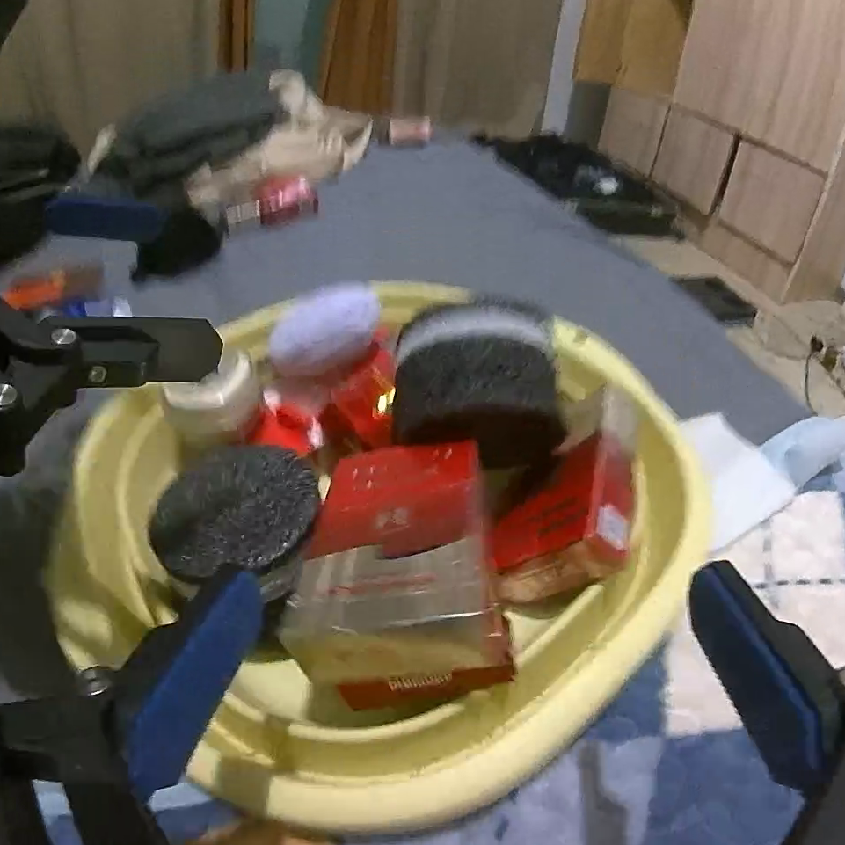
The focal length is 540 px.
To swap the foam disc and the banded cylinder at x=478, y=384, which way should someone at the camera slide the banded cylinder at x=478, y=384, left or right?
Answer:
left
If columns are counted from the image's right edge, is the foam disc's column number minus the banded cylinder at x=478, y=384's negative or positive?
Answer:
positive
